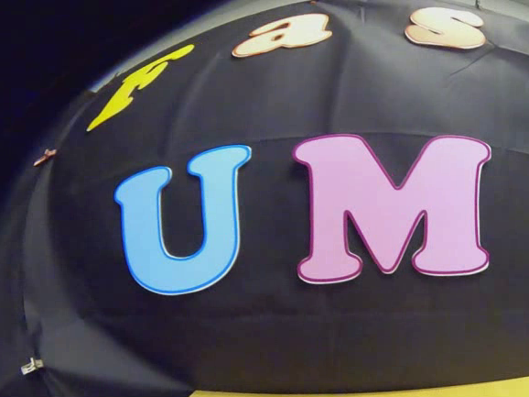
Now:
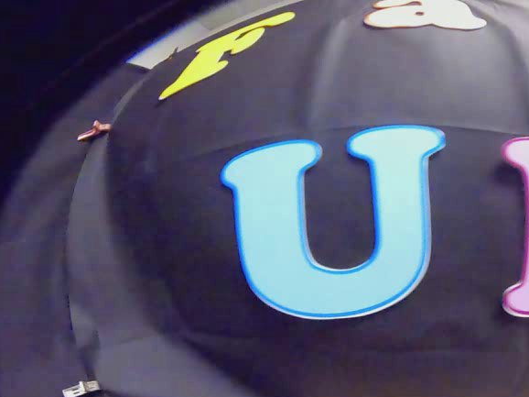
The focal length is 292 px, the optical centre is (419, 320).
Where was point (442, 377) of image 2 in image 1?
[270, 340]
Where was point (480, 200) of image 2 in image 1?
[280, 194]
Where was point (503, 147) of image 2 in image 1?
[295, 149]
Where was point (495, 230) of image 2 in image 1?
[285, 217]
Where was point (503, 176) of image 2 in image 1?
[297, 173]
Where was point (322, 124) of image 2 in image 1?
[175, 151]
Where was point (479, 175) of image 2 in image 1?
[279, 175]
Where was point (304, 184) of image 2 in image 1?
[161, 199]
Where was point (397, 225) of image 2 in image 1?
[217, 221]
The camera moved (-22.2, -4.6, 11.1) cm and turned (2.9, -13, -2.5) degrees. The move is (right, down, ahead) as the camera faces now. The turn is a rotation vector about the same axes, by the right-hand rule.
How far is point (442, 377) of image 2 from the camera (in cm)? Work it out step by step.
In image 1: (270, 340)
Lens distortion: too large to triangulate
Estimated depth ~ 50.0 cm
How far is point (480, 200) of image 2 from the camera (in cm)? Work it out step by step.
In image 1: (280, 194)
Lens distortion: too large to triangulate
Estimated depth ~ 36.4 cm
